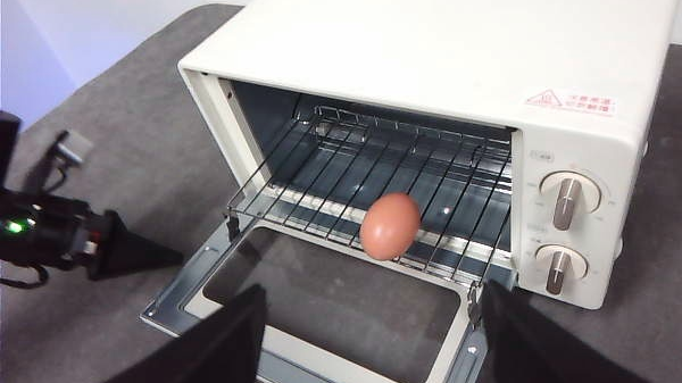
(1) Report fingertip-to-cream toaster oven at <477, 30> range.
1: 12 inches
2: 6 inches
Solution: 1: 12 inches
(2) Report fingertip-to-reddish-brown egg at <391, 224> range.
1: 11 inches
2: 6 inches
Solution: 1: 11 inches
